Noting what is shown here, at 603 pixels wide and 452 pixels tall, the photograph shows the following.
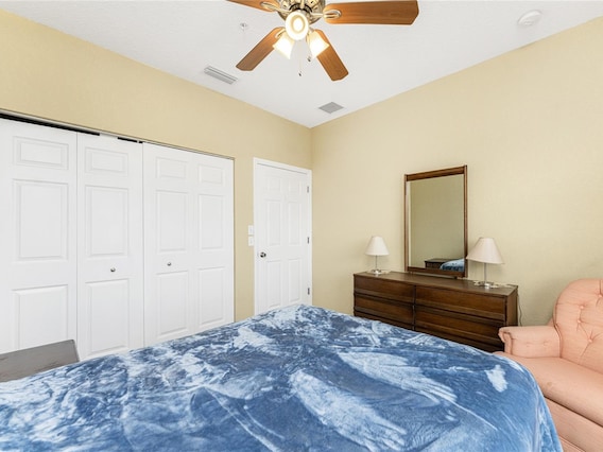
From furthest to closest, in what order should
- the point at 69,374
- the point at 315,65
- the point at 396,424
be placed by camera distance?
1. the point at 315,65
2. the point at 69,374
3. the point at 396,424

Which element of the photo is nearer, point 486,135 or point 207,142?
point 486,135

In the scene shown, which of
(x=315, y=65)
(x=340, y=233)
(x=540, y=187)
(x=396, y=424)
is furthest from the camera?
(x=340, y=233)

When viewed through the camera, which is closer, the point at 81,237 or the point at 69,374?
the point at 69,374

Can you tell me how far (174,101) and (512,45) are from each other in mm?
3116

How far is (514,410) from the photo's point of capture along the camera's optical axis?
0.87 meters

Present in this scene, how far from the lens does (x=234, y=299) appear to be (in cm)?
322

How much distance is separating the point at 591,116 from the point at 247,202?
3.21 meters

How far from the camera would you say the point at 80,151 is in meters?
2.33

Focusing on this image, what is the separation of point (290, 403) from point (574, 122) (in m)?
2.76

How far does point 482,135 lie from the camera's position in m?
2.45

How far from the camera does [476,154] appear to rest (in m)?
2.49

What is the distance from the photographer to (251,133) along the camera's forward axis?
341cm

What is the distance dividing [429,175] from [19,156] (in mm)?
3461

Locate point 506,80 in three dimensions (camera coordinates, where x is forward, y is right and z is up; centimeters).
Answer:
(230, 181, 128)

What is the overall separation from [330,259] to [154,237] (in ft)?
7.23

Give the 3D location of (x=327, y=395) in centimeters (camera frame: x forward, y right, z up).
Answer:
(95, 9, -59)

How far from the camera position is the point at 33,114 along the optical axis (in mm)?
2118

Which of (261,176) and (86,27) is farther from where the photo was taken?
(261,176)

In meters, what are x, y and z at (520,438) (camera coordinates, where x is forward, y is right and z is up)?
(0.77, 0.65, -0.63)

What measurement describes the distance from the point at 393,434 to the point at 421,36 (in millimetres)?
2593

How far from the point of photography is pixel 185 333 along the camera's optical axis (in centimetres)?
288

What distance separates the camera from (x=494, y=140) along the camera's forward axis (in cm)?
238
